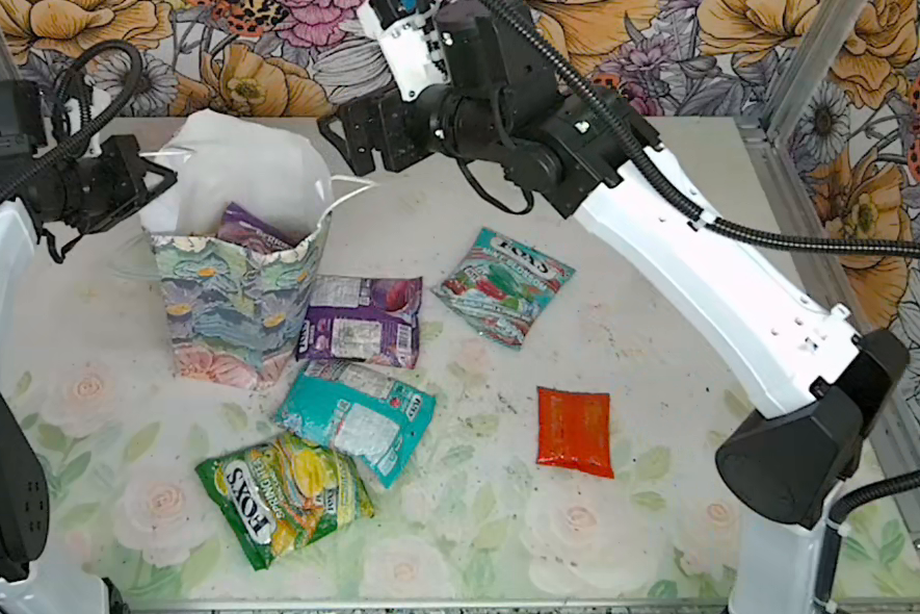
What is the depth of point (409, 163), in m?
0.668
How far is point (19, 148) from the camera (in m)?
0.665
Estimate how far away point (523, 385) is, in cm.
95.9
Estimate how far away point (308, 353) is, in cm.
96.0
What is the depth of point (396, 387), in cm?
93.5
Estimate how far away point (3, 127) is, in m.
0.664
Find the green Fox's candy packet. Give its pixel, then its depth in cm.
(291, 484), 84.5 cm
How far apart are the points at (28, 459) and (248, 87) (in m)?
0.807
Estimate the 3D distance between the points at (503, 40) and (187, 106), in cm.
82.2
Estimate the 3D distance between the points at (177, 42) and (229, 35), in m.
0.078
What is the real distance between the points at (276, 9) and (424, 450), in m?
0.624
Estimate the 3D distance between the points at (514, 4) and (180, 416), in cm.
64.1
